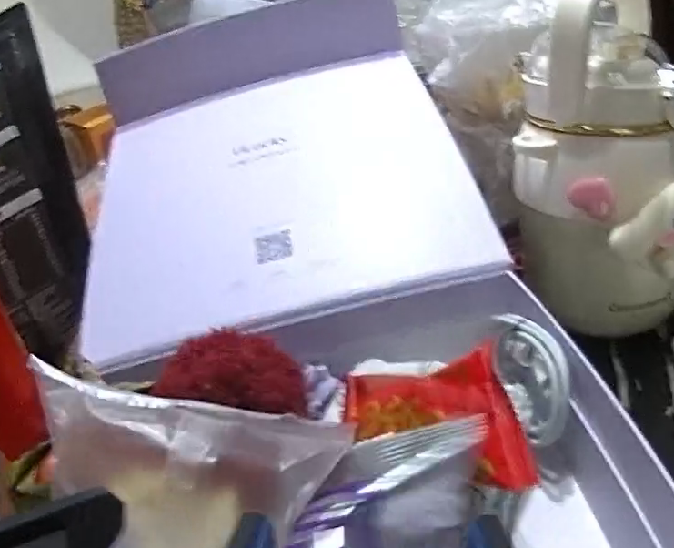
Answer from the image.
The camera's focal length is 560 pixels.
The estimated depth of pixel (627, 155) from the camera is 9 in.
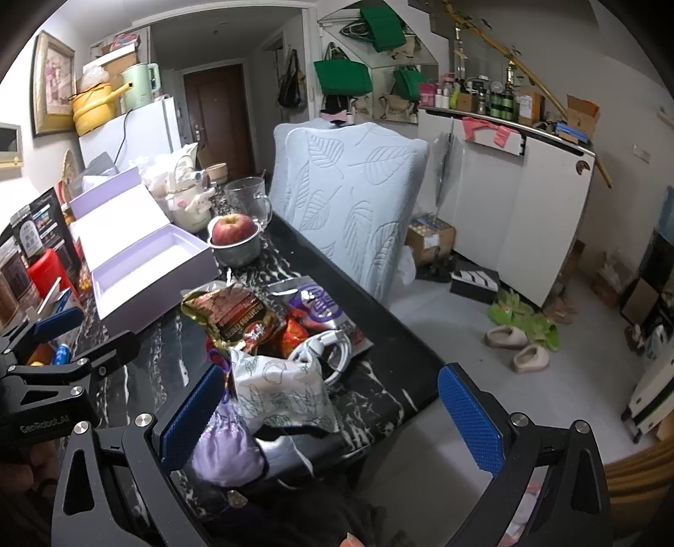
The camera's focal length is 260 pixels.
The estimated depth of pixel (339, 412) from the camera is 9 in.
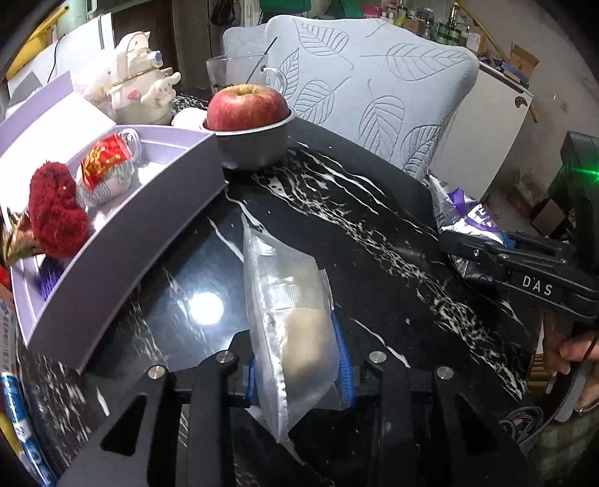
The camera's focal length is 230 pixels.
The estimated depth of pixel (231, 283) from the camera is 6 in.
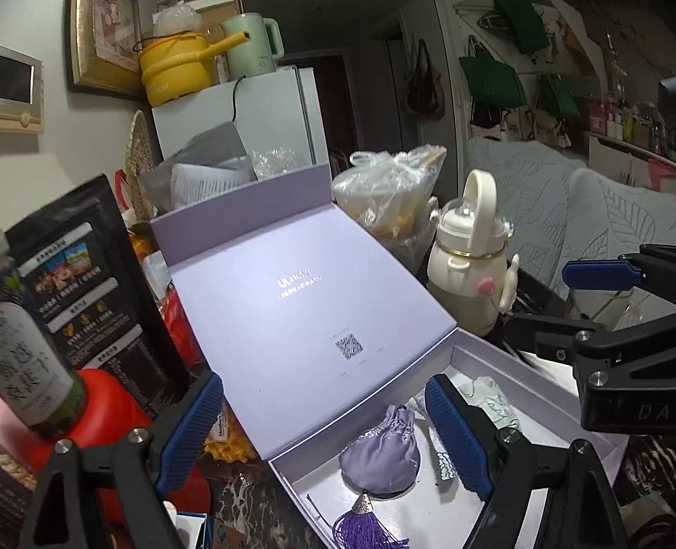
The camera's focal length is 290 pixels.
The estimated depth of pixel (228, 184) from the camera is 15 in.
